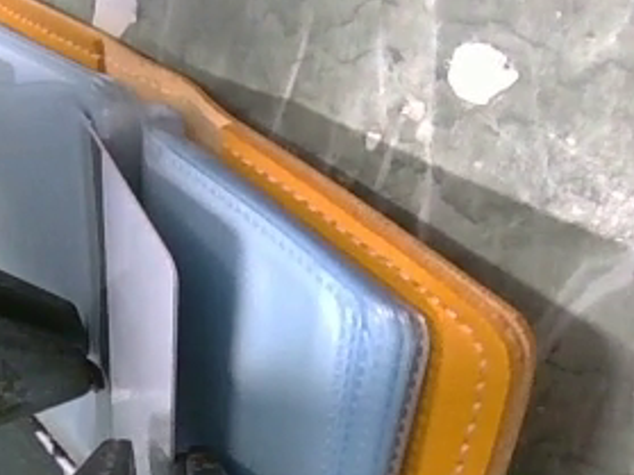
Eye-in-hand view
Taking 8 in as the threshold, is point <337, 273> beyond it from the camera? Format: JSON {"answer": false}
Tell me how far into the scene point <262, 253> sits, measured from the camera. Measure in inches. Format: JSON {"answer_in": 4.5}
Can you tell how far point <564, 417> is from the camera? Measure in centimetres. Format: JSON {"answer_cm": 10.2}
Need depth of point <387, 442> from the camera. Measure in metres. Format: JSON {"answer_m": 0.103}
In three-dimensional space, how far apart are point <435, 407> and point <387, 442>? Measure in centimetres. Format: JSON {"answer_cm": 0.7}
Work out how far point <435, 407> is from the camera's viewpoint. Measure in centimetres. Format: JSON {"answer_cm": 10.0}
